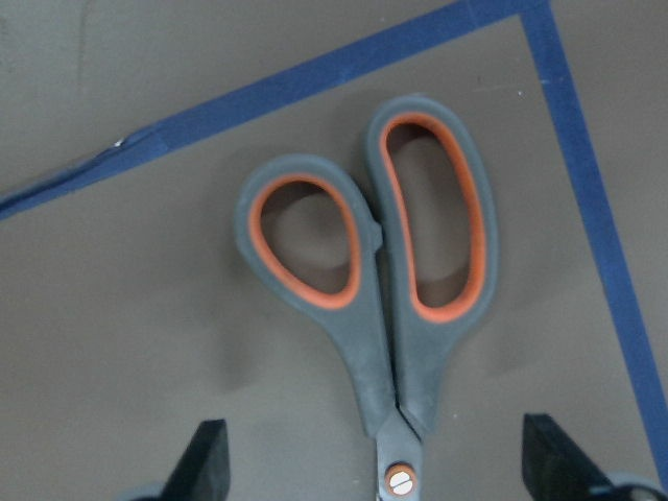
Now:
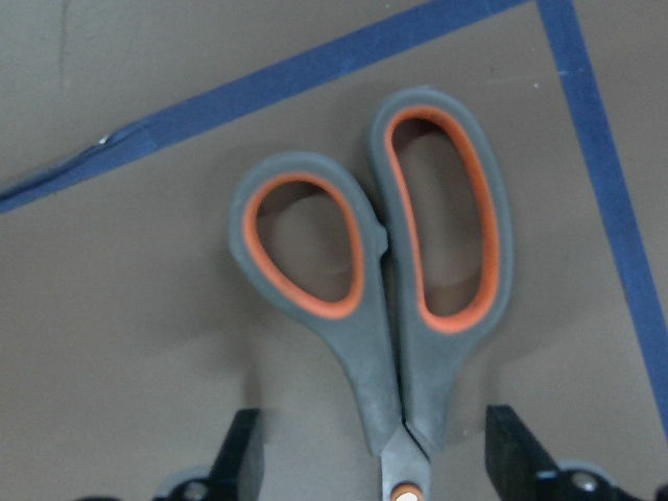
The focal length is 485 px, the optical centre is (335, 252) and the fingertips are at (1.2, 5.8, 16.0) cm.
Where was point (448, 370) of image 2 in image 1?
[438, 356]
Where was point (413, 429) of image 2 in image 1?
[406, 412]
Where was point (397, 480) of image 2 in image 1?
[391, 460]
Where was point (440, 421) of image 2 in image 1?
[431, 404]
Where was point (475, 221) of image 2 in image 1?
[463, 219]
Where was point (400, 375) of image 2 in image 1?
[394, 361]
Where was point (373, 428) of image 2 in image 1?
[369, 411]
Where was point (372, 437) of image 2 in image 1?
[368, 420]
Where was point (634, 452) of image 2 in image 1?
[613, 435]
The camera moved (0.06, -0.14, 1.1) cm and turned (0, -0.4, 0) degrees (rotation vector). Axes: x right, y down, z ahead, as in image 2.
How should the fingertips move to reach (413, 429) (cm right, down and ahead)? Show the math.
Same point in image 1: (406, 412)
Lens distortion: small
Corrected for the turn = (406, 412) rotated by (0, 0.4, 0) degrees = (409, 412)
Parallax in y = 412 - 429 = -17 px
Pixels from centre = 412 - 252 = 160 px
Depth = (focal length * move down - pixels from centre * move ahead) / parallax = (485 * (-0.14) - 160 * 1.1) / (-17) = (-67.9 - 176) / (-17) = -243.9 / (-17) = 14.3 cm
Right of the camera = (x - centre x) * depth / focal length = (413 - 335) * 14.3 / 485 = 2.3 cm
Down from the camera = (y - centre y) * depth / focal length = (429 - 252) * 14.3 / 485 = 5.2 cm
From the fingertips = (right, down, depth) - fingertips = (2.3, 5.2, 14.3) - (1.2, 5.8, 16.0) = (1.1, -0.6, -1.7) cm
Between the fingers? yes
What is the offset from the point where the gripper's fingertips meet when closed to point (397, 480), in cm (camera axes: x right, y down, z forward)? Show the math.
Same point in image 1: (391, 460)
Lens distortion: small
Corrected for the turn = (391, 460) rotated by (0, 0.4, 0) degrees = (394, 460)
Parallax in y = 460 - 480 = -20 px
Pixels from centre = 460 - 252 = 208 px
Depth = (focal length * move down - pixels from centre * move ahead) / parallax = (485 * (-0.14) - 208 * 1.1) / (-20) = (-67.9 - 228.8) / (-20) = -296.7 / (-20) = 14.8 cm
Right of the camera = (x - centre x) * depth / focal length = (397 - 335) * 14.8 / 485 = 1.9 cm
Down from the camera = (y - centre y) * depth / focal length = (480 - 252) * 14.8 / 485 = 7.0 cm
From the fingertips = (right, down, depth) - fingertips = (1.9, 7.0, 14.8) - (1.2, 5.8, 16.0) = (0.7, 1.2, -1.2) cm
Between the fingers? maybe
